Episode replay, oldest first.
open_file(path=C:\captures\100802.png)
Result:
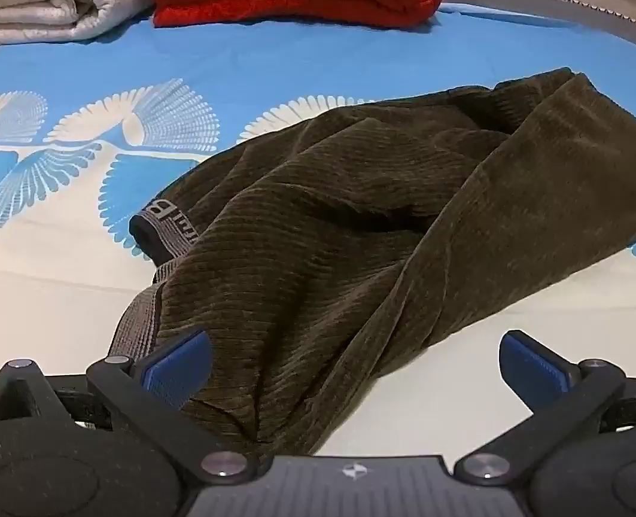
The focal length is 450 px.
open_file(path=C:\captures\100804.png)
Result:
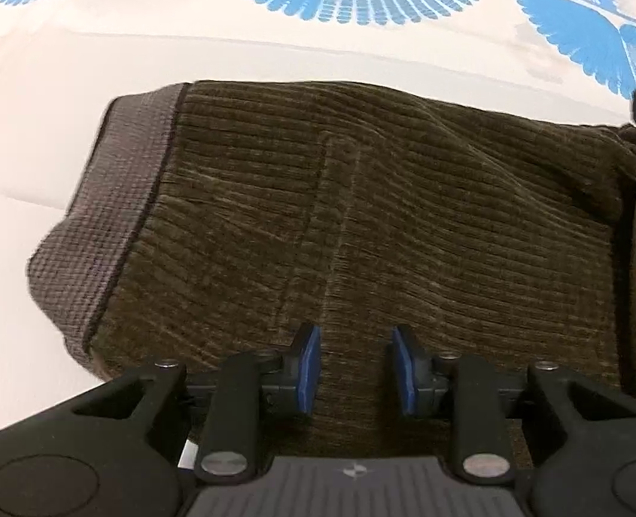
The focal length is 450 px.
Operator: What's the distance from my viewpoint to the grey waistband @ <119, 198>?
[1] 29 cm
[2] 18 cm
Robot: [2] 18 cm
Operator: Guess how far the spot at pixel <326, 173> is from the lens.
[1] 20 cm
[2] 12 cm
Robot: [1] 20 cm
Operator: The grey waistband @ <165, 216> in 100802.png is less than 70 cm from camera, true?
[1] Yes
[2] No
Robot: [1] Yes
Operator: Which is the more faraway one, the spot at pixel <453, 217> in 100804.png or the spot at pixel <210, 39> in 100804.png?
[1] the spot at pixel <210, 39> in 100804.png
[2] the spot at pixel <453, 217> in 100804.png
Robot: [1] the spot at pixel <210, 39> in 100804.png
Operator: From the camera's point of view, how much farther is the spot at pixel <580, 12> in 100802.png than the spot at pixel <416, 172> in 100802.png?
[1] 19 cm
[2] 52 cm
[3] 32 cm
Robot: [2] 52 cm
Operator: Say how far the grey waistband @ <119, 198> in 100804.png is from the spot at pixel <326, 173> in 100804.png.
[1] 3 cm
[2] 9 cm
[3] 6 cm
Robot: [2] 9 cm
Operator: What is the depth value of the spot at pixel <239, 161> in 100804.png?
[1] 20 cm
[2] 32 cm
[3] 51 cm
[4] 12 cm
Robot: [1] 20 cm
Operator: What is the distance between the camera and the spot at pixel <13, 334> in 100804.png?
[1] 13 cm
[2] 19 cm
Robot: [2] 19 cm
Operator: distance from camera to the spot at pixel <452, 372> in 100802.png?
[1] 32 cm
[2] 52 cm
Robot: [1] 32 cm
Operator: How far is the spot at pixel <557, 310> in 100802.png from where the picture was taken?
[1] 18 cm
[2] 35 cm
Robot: [2] 35 cm
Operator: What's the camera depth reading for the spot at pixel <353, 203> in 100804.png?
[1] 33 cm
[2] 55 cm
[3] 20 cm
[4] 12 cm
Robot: [3] 20 cm
